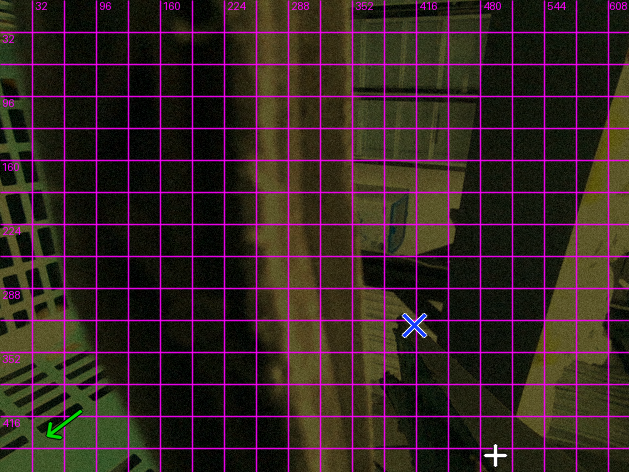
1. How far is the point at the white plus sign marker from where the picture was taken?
~0.058 m
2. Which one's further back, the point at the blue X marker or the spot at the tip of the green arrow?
The spot at the tip of the green arrow
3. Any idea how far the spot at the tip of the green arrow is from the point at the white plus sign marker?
~0.277 m
